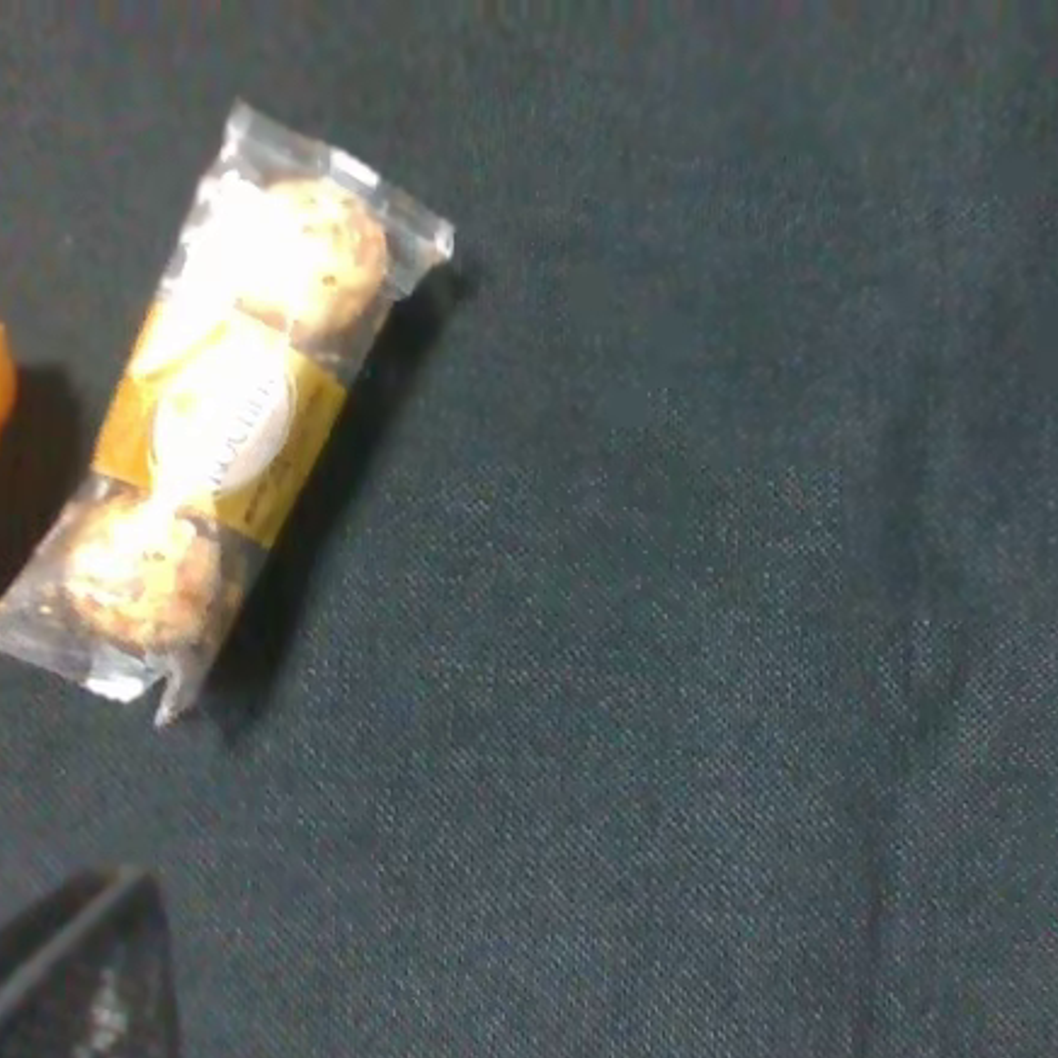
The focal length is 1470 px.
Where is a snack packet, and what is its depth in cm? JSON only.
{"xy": [294, 256], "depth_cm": 34.1}
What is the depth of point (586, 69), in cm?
37.7
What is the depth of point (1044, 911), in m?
0.370
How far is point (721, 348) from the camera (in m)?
0.375
